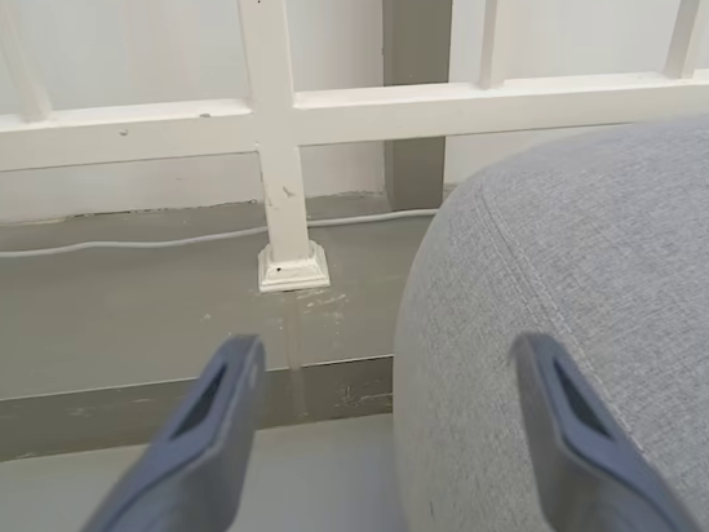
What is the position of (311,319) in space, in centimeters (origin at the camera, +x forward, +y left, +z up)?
(60.2, 4.1, -5.2)

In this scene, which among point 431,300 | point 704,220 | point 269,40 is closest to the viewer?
point 704,220

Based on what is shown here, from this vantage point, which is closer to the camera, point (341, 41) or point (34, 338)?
point (34, 338)

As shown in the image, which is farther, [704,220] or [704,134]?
[704,134]

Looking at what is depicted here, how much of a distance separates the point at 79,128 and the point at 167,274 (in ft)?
0.606

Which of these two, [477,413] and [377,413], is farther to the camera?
[377,413]

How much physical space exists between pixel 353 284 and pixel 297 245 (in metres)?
0.069

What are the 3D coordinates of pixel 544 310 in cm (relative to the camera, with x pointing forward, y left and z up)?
(22.3, -6.7, -1.6)

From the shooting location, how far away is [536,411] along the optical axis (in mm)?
94

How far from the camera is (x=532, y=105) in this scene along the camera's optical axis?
58.7 cm

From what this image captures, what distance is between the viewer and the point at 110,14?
0.732m

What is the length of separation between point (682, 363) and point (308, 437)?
43.5 cm

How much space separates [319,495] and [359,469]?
0.139 ft

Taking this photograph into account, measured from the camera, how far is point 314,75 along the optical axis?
813 millimetres

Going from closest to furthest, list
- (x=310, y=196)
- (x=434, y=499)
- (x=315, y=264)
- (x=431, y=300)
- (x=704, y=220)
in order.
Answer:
1. (x=704, y=220)
2. (x=434, y=499)
3. (x=431, y=300)
4. (x=315, y=264)
5. (x=310, y=196)

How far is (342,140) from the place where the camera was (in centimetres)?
58.6

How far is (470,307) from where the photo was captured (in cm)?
25.8

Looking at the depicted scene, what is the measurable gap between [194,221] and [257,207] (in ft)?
0.262

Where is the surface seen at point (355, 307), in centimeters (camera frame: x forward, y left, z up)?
(61.4, -0.1, -4.1)

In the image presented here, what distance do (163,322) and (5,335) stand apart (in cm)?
14.8

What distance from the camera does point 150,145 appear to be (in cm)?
56.1

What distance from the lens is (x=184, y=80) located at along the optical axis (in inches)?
30.77

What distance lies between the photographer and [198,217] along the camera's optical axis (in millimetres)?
786
